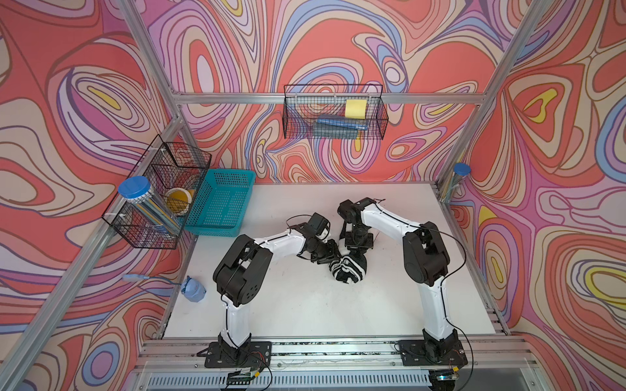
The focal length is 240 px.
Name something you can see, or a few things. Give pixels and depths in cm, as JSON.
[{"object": "blue cap tube on frame", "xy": [460, 171], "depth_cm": 103.7}, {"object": "blue lid clear jar", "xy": [136, 190], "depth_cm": 57.4}, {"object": "yellow sticky note pad", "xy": [354, 108], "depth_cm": 90.9}, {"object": "aluminium rail front", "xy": [343, 355], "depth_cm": 75.9}, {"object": "teal plastic basket", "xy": [219, 208], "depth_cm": 112.9}, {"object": "blue pen in basket", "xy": [334, 122], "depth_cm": 89.4}]
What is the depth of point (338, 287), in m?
0.891
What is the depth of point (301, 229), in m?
0.733
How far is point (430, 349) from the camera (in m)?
0.662
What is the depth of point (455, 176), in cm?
105.4
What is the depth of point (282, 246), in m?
0.604
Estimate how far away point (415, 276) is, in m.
0.581
